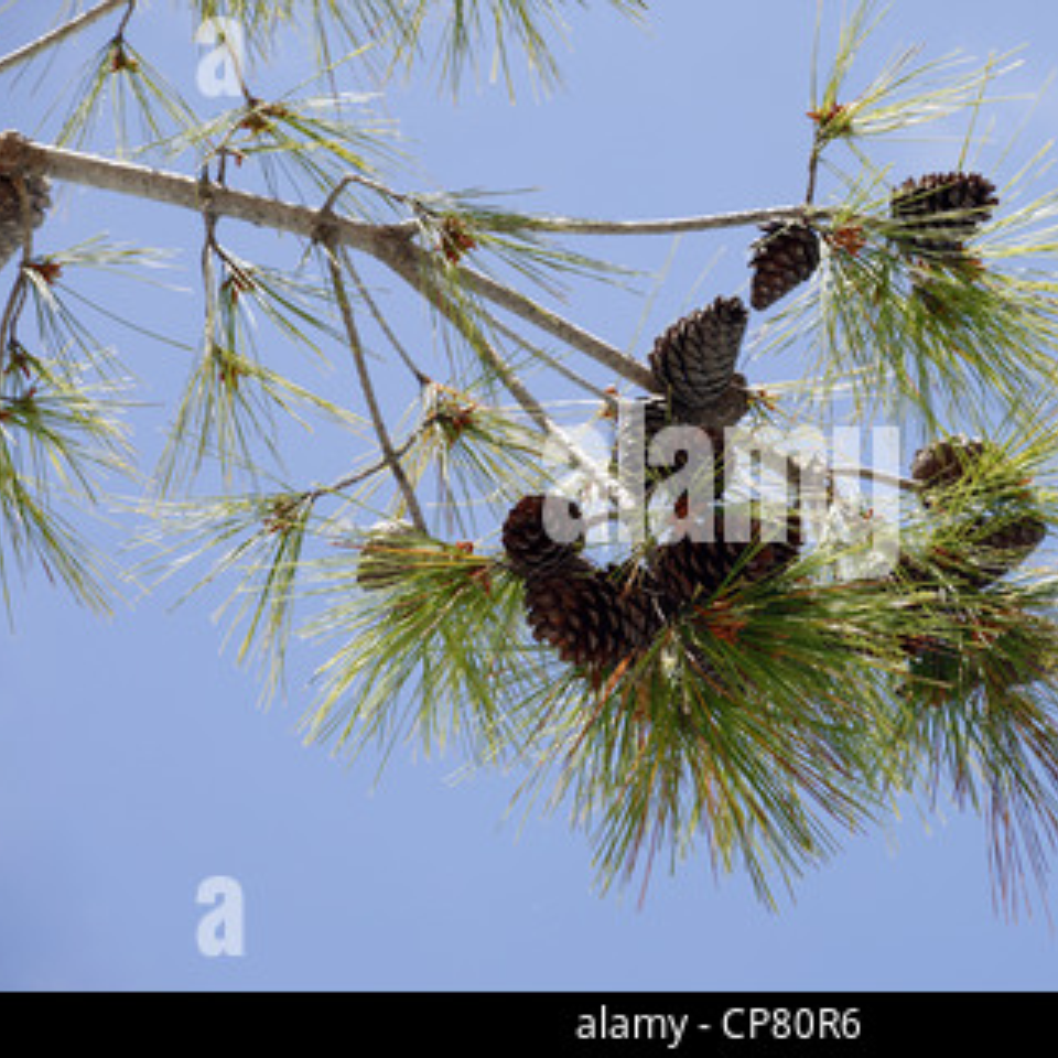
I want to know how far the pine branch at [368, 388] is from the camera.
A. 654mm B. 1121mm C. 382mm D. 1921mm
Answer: B
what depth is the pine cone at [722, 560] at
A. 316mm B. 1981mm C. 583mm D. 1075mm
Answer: D
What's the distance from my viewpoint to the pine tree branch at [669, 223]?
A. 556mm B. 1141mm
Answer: B
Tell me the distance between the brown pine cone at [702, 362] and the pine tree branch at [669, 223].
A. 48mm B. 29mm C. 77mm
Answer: C
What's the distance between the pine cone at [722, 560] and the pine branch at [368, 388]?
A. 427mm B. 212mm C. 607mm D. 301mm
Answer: B
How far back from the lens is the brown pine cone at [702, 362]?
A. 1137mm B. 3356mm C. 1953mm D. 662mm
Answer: A
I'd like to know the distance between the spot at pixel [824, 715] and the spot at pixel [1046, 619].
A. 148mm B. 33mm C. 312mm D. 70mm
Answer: A
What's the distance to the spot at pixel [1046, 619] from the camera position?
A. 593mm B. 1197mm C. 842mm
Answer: B
